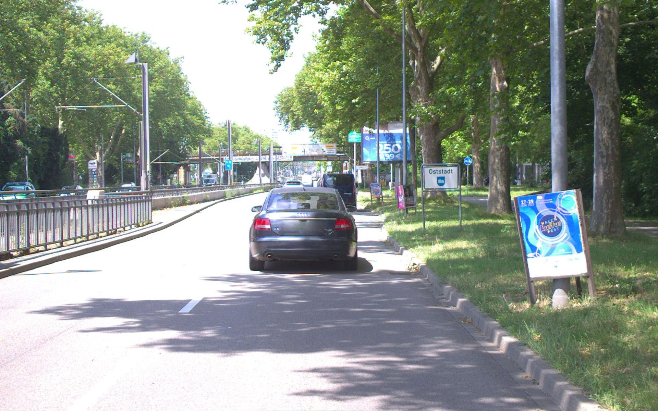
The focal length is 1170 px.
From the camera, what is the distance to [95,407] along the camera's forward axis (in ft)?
25.0

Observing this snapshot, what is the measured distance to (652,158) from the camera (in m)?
51.2

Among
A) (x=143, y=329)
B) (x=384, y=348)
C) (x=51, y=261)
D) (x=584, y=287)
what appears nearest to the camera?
(x=384, y=348)

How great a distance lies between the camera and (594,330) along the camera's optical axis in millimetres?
9725

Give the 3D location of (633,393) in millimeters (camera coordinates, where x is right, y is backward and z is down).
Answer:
(1913, -7324, 1188)

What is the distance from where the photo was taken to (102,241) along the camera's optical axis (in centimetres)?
2501

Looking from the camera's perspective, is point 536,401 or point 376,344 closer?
point 536,401

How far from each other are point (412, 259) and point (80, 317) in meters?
10.3

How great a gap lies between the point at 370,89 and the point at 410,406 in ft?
209

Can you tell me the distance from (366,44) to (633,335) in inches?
2586

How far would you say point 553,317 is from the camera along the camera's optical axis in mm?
11208

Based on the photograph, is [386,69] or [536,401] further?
[386,69]

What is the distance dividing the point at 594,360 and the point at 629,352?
0.31 meters

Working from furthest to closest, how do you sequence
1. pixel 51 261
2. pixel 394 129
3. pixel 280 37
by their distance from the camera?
1. pixel 394 129
2. pixel 280 37
3. pixel 51 261

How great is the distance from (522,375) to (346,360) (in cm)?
149

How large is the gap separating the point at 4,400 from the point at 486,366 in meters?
3.81

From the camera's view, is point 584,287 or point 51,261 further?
point 51,261

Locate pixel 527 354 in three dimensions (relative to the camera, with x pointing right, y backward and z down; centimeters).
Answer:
(167, -978, 127)

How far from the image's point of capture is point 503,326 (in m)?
11.4

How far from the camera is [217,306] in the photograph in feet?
44.9

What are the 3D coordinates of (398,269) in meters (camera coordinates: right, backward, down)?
(1.20, -19.55, 1.13)

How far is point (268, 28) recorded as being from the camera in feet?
174

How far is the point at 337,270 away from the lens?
752 inches
